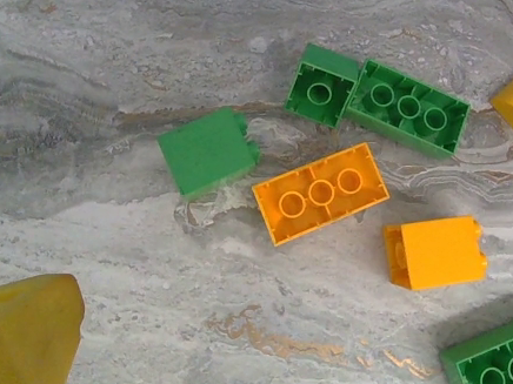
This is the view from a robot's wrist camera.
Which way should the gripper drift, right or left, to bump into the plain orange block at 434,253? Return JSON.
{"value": "right"}
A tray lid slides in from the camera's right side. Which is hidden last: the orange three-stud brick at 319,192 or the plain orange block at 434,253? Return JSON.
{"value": "the orange three-stud brick"}
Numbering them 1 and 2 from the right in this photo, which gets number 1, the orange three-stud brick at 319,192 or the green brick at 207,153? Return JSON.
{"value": "the orange three-stud brick"}
